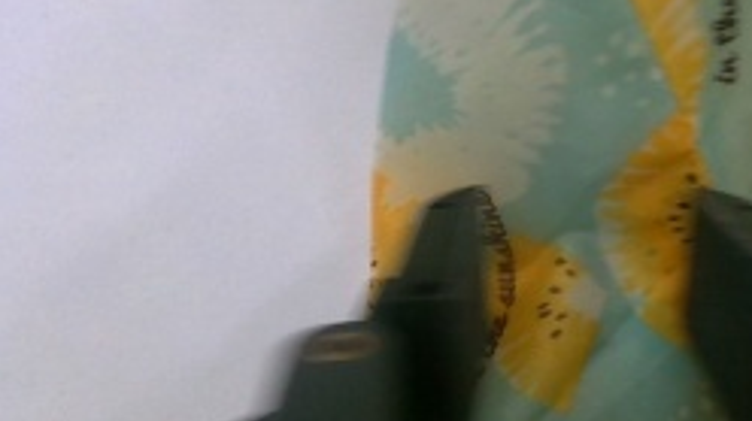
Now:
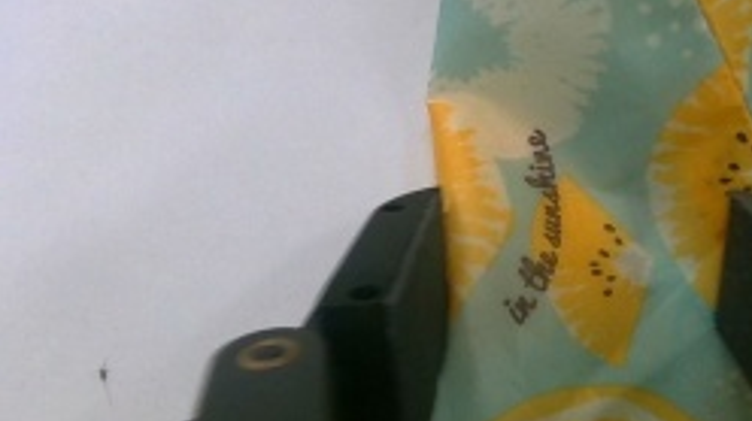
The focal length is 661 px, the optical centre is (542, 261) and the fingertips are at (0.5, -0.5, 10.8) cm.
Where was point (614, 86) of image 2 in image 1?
[567, 140]
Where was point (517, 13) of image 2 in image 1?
[466, 62]
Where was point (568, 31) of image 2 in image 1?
[521, 82]
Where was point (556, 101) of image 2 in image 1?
[504, 160]
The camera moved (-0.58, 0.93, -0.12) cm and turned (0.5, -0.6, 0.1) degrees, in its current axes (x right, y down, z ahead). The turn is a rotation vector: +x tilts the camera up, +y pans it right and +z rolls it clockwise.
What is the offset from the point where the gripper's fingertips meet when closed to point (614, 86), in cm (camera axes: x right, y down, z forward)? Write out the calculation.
Same point in image 1: (567, 140)
Lens distortion: small
Without the rotation = (567, 140) rotated by (-0.5, 0.6, -0.1) degrees = (574, 146)
Shift in y = 146 - 86 = 60 px
Pixels from centre = 146 - 261 = -115 px
Depth = (focal length * move down - pixels from centre * move ahead) / shift = (661 * 0.93 - (-115) * (-0.12)) / 60 = (614.73 - 13.8) / 60 = 600.93 / 60 = 10.0 cm
Right of the camera = (x - centre x) * depth / focal length = (614 - 542) * 10.0 / 661 = 1.1 cm
Down from the camera = (y - centre y) * depth / focal length = (86 - 261) * 10.0 / 661 = -2.6 cm
Offset = (right, down, depth) - fingertips = (1.1, -2.6, 10.0) - (0.5, -0.5, 10.8) = (0.6, -2.1, -0.8) cm
Between the fingers? no
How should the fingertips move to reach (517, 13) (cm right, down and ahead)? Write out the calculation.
Same point in image 1: (466, 62)
Lens distortion: small
Without the rotation = (466, 62) rotated by (-0.5, 0.6, -0.1) degrees = (473, 69)
Shift in y = 69 - 13 = 56 px
Pixels from centre = 69 - 261 = -192 px
Depth = (focal length * move down - pixels from centre * move ahead) / shift = (661 * 0.93 - (-192) * (-0.12)) / 56 = (614.73 - 23.04) / 56 = 591.69 / 56 = 10.6 cm
Right of the camera = (x - centre x) * depth / focal length = (517 - 542) * 10.6 / 661 = -0.4 cm
Down from the camera = (y - centre y) * depth / focal length = (13 - 261) * 10.6 / 661 = -4.0 cm
Offset = (right, down, depth) - fingertips = (-0.4, -4.0, 10.6) - (0.5, -0.5, 10.8) = (-0.9, -3.5, -0.2) cm
Between the fingers? no
